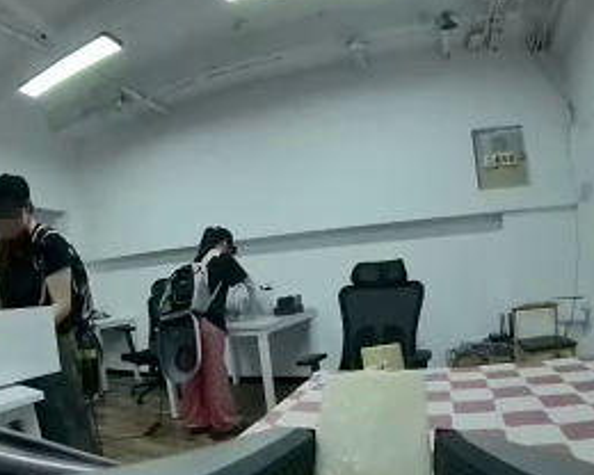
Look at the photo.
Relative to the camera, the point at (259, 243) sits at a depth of 282 cm.
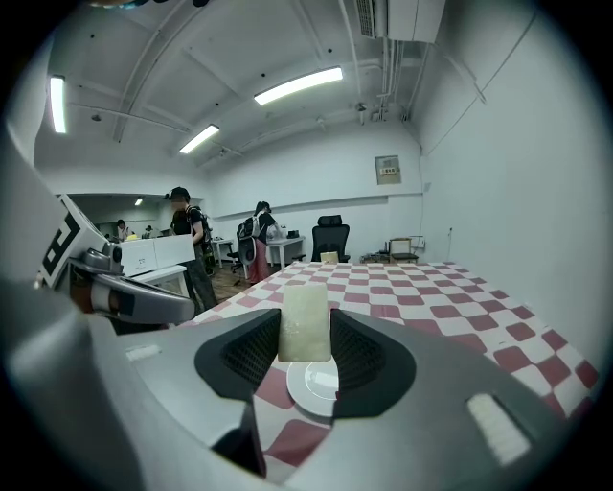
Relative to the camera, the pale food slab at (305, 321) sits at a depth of 9 cm.
